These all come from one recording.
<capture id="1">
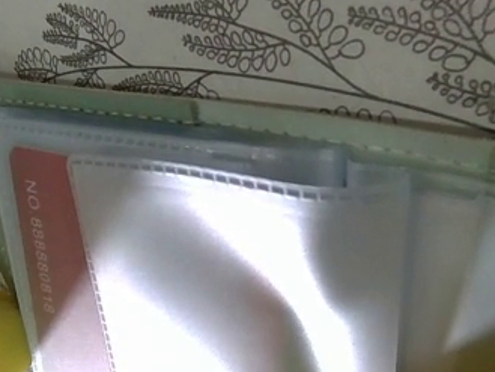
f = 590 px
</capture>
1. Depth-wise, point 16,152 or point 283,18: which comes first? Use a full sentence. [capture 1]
Measured from the camera, the closer of point 16,152 and point 283,18 is point 283,18.
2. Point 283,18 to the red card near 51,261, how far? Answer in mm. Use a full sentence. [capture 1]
From point 283,18 to the red card near 51,261 it is 66mm.
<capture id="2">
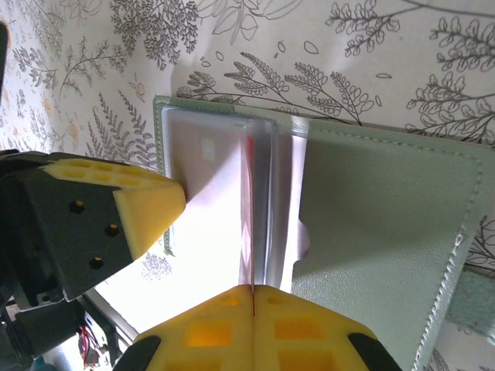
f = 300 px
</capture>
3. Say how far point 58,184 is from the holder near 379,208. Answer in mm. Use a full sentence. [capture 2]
The Euclidean distance from point 58,184 to the holder near 379,208 measures 125mm.
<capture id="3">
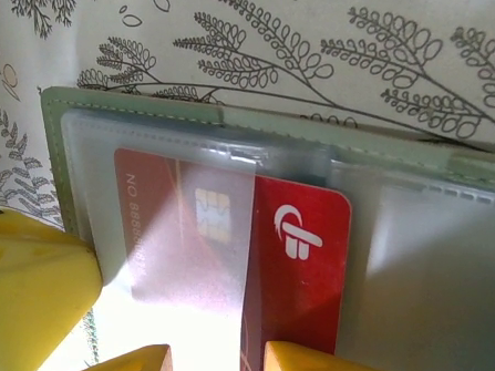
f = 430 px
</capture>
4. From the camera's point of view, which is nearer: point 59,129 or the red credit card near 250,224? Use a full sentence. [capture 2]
For point 59,129 versus the red credit card near 250,224, closer to the camera is the red credit card near 250,224.
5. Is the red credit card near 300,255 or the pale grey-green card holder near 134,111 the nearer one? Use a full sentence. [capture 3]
Weighing the red credit card near 300,255 against the pale grey-green card holder near 134,111 for camera distance, the nearer is the red credit card.
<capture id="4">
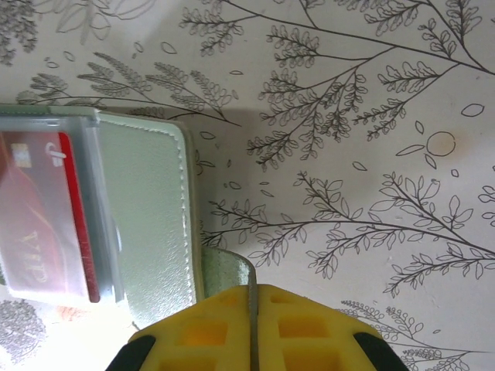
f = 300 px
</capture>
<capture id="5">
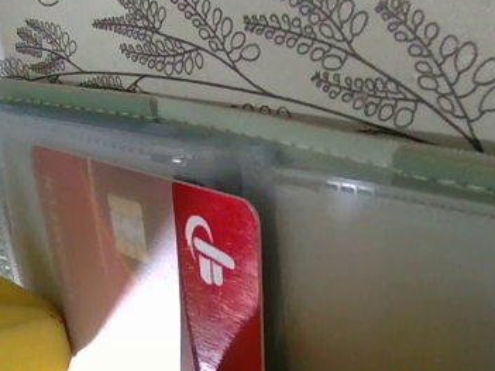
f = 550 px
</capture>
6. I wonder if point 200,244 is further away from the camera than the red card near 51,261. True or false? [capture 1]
False.
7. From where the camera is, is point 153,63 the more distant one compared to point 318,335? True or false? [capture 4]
True.
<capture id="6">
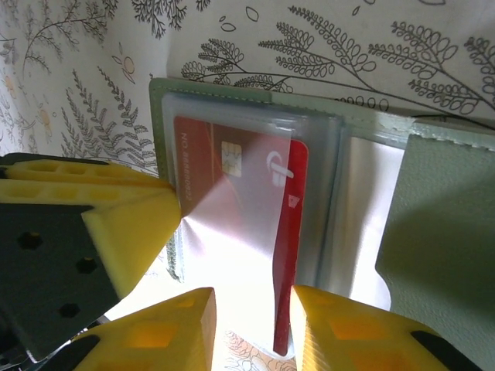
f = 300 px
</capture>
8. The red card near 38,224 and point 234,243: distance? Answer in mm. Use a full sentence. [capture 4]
The straight-line distance between the red card near 38,224 and point 234,243 is 91mm.
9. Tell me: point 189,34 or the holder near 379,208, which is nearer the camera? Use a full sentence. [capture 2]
Point 189,34 and the holder near 379,208 differ in depth, and the closer of them is the holder near 379,208.
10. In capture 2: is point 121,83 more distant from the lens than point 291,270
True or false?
True.
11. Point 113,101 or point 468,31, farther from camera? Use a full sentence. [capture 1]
Depth comparison of point 113,101 and point 468,31: the farther is point 113,101.
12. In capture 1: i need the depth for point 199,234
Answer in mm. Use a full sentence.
As far as I can tell, point 199,234 is 91mm from the camera.
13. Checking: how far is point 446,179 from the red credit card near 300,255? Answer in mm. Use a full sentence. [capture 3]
The red credit card near 300,255 lies at a distance from point 446,179 of about 28mm.
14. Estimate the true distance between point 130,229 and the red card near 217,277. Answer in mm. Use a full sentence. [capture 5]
Measured in 3D, the distance from point 130,229 to the red card near 217,277 is 22mm.
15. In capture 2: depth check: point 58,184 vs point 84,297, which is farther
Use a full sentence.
Ranking point 58,184 and point 84,297 by depth, the farther comes out as point 84,297.
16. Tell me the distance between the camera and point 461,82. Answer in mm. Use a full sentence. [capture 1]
Point 461,82 is at a depth of 72mm.
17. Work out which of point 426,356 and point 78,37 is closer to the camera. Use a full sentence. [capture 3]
When point 426,356 and point 78,37 are compared by distance to the camera, the closer is point 426,356.
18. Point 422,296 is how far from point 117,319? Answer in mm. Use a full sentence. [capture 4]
A straight line from point 117,319 to point 422,296 would be 156mm long.
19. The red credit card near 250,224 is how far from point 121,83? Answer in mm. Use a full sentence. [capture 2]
The actual distance between point 121,83 and the red credit card near 250,224 is close to 134mm.
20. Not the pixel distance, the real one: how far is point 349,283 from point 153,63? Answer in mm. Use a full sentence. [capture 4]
The real-world distance between point 349,283 and point 153,63 is approximately 123mm.
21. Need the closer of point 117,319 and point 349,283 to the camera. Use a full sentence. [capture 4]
Of the two, point 117,319 and point 349,283, the one nearest the camera is point 349,283.
